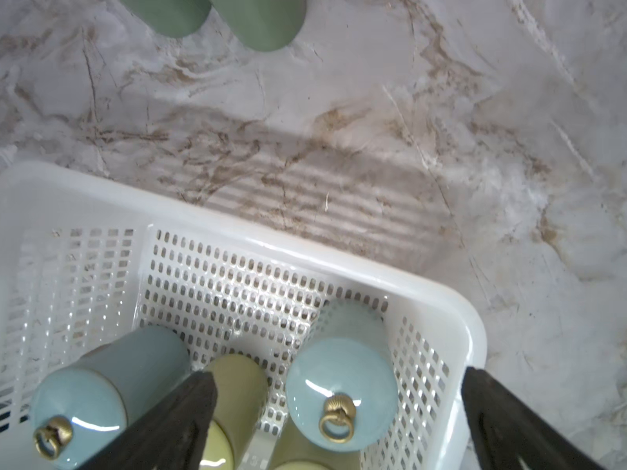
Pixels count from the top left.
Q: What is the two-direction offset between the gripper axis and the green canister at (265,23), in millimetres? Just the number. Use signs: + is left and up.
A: [65, 137]
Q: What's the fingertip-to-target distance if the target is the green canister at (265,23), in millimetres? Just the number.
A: 261
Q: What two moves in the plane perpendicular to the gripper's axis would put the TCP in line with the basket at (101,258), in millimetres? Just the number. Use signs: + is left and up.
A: [226, -42]
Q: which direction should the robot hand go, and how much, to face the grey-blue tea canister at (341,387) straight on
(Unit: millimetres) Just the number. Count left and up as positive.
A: [0, -77]
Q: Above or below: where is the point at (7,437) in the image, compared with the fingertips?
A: below
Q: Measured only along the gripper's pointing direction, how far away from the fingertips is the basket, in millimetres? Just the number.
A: 147
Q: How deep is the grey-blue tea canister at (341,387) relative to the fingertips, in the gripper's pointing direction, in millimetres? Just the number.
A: 53
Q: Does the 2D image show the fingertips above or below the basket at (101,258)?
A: below
